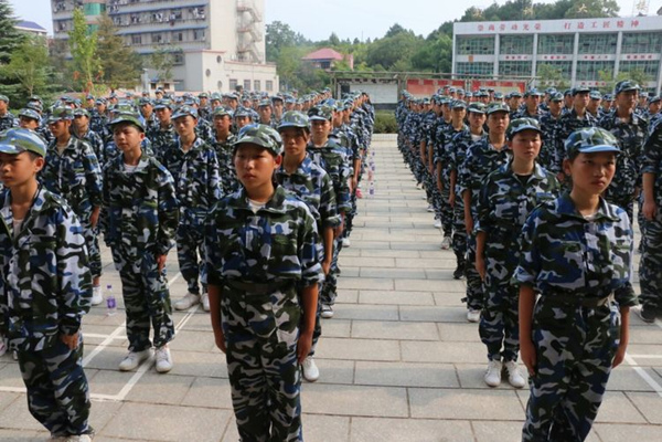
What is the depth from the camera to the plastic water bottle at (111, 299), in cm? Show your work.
Edge pixels: (108, 284), (112, 314)
True size across the line of sight ≈ 33.2 cm
Size in pixels = sqrt((112 - 108)^2 + (314 - 284)^2) = 30 px
Focal length ≈ 530 px
Depth = focal length * true size / size in pixels = 530 * 33.2 / 30 = 586.5 cm
